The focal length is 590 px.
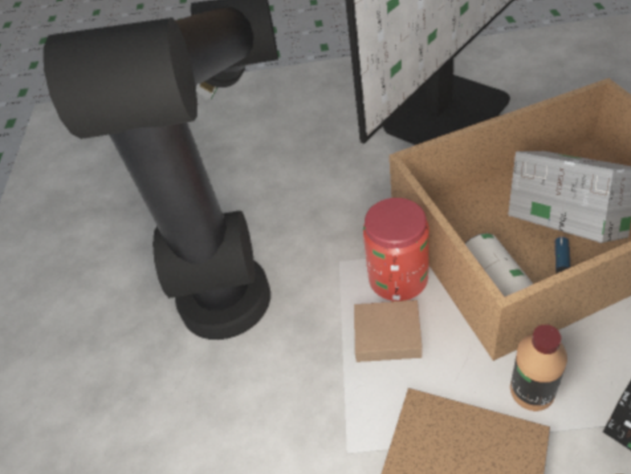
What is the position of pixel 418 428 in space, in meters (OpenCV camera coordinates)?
(0.120, 0.220, 0.691)

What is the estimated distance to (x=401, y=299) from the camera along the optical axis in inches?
32.43

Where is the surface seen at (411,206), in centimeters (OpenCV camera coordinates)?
(12.7, -4.0, 77.4)

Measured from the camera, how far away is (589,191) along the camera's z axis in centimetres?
74.7

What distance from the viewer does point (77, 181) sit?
43.45 inches

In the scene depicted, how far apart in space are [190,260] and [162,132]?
20.2 centimetres

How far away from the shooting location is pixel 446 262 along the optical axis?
789 millimetres

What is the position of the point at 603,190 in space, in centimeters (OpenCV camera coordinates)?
(37.1, -5.9, 72.9)

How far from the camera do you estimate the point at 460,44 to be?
1008mm

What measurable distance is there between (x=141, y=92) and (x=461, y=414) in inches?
19.33

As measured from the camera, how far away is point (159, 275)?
29.70 inches

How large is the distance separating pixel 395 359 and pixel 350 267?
0.167 meters

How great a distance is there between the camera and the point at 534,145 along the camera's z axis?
0.947m

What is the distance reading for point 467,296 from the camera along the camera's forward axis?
0.759 m

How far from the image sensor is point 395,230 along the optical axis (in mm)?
751
